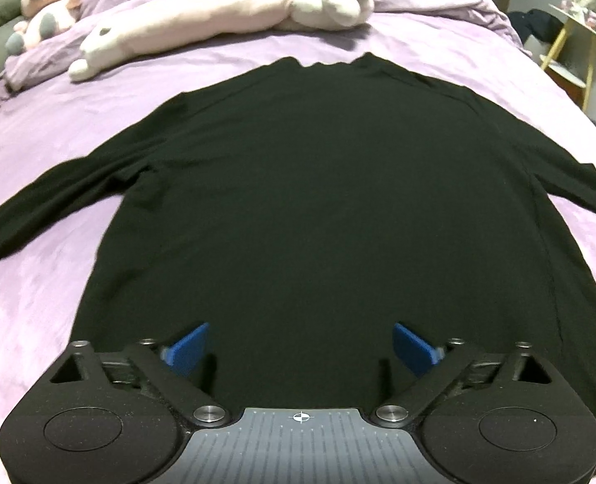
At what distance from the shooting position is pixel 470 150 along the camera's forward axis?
276 mm

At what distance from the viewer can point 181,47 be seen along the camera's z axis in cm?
51.8

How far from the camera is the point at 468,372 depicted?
0.08 meters

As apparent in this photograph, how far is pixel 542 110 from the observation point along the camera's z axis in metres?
0.36

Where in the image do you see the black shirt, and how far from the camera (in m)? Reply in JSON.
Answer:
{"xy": [320, 207], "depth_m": 0.236}

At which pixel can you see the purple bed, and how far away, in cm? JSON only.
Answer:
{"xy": [51, 298], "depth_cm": 20.2}

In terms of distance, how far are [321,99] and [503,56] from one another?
546mm

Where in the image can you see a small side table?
[576, 45]

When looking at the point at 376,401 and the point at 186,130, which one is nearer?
the point at 376,401

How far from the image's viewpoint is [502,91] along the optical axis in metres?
0.38

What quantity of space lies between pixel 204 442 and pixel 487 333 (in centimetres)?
18.9

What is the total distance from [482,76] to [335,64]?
0.26 meters

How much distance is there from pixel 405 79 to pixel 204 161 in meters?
0.29

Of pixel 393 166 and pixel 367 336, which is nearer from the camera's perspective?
pixel 367 336

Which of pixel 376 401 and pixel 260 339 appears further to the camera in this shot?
pixel 260 339

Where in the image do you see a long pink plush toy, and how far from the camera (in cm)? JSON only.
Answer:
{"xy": [225, 13], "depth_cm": 46.0}

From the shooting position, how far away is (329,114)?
1.017 ft

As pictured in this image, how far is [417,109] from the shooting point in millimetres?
318

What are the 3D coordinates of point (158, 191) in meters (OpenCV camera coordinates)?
(-0.123, -0.045, 0.251)

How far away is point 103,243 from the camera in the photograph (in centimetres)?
21.2

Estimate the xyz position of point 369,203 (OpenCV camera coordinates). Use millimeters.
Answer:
(55, -30, 237)
